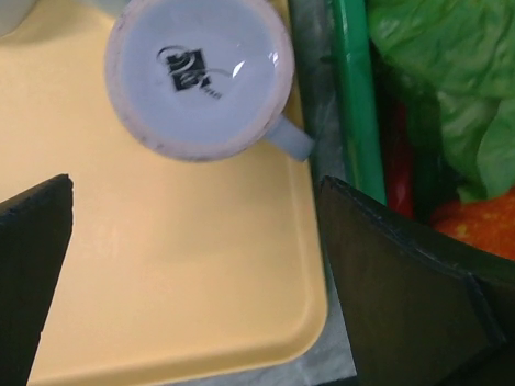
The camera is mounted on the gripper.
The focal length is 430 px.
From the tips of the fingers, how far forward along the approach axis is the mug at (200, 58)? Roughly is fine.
4 centimeters
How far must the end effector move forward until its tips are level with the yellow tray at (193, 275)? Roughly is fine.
2 centimeters
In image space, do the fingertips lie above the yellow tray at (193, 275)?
yes
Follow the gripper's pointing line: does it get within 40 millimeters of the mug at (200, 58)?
yes
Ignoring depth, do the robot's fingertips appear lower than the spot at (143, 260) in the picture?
no
